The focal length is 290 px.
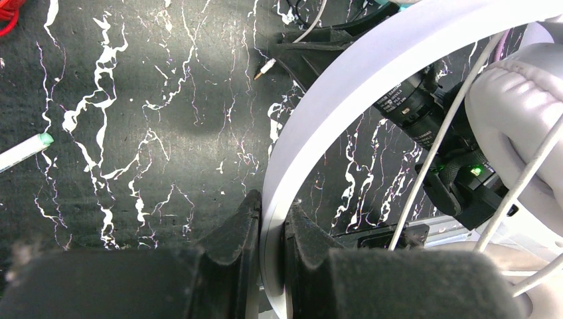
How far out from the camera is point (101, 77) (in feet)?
0.886

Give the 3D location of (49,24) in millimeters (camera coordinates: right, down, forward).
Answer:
(-193, -117, 241)

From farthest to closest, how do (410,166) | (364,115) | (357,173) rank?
(410,166)
(357,173)
(364,115)

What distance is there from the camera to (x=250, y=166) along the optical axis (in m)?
0.376

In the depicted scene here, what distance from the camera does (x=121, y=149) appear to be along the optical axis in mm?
298

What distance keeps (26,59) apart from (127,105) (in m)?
0.084

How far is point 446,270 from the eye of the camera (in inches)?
1.25

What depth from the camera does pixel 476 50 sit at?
20.06 inches

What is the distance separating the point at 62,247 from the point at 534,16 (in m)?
0.394

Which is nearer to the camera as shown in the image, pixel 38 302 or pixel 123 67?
pixel 38 302

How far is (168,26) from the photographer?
11.09 inches

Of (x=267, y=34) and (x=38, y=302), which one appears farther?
(x=267, y=34)

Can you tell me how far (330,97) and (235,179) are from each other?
297 mm

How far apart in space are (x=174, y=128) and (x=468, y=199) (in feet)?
1.021

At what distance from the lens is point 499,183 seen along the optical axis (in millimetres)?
267

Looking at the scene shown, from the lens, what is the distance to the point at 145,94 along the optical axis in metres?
0.292

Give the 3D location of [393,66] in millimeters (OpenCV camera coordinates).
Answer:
(31, -25, 75)
